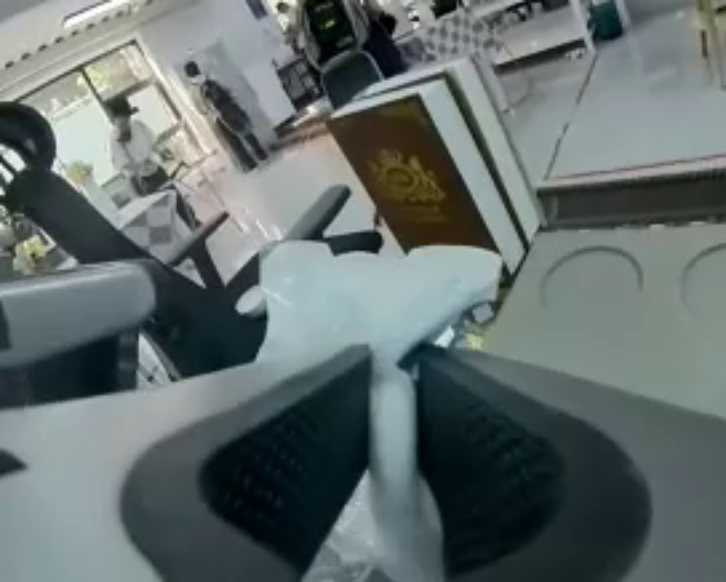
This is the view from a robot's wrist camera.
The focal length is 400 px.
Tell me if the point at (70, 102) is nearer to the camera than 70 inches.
No
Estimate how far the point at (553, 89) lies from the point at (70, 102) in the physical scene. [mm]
5521
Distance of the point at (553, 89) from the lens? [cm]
220.6
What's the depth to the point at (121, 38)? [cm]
410.9
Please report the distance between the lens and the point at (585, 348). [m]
0.259
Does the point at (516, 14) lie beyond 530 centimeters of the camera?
No
